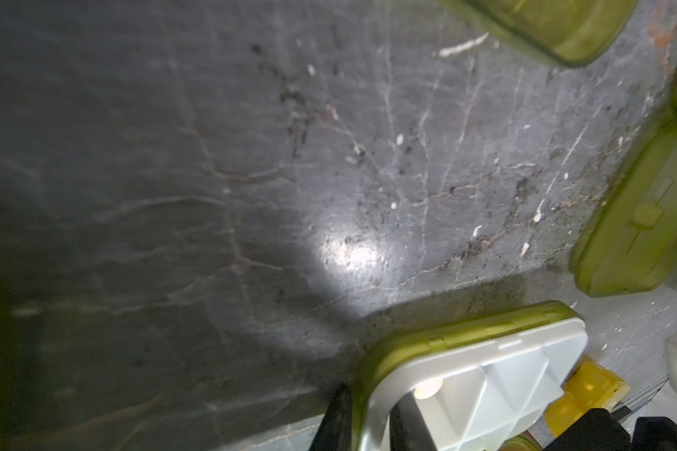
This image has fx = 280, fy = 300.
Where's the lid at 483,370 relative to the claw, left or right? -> right
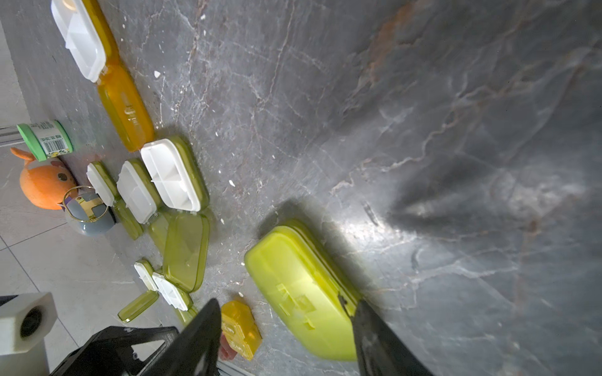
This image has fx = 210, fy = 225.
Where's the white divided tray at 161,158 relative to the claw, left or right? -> left
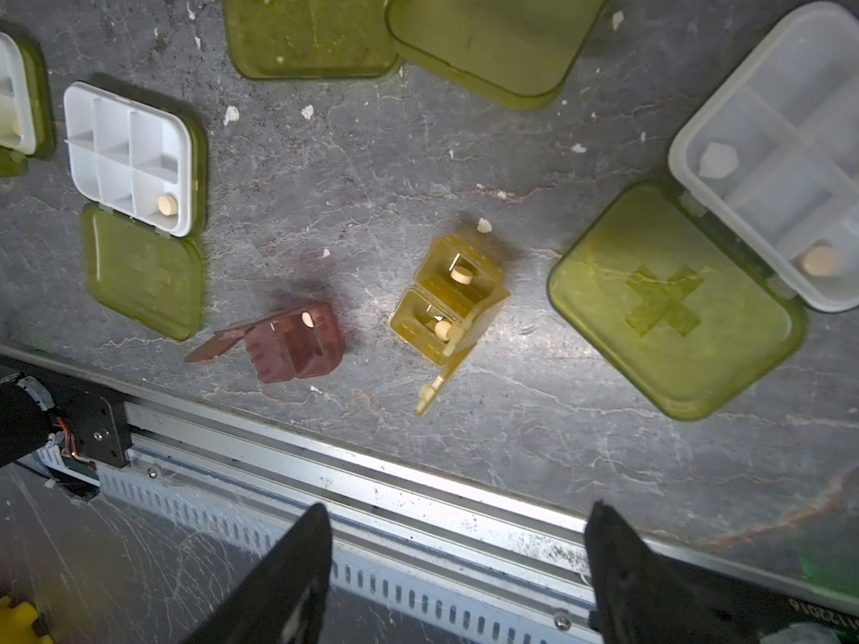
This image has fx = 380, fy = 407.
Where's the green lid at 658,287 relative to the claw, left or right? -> right
